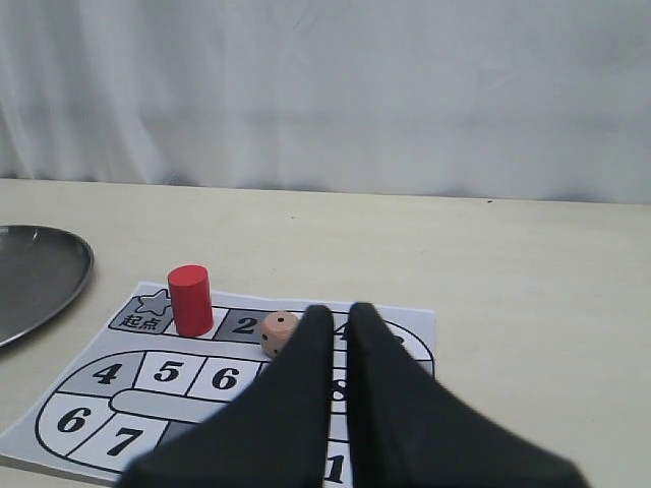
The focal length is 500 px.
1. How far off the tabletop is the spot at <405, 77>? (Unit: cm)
approximately 16.6 cm
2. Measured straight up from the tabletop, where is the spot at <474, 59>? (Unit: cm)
approximately 18.9 cm
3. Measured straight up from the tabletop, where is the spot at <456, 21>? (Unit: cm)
approximately 23.4 cm
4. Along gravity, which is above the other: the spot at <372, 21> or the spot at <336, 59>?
the spot at <372, 21>
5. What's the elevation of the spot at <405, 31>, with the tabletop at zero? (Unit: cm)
approximately 22.2 cm
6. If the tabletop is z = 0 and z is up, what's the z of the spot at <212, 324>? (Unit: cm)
approximately 0.0 cm
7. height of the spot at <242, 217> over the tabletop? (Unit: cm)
approximately 0.0 cm
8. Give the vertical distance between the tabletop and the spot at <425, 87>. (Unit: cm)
approximately 15.3 cm
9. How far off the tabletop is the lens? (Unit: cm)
approximately 29.0 cm
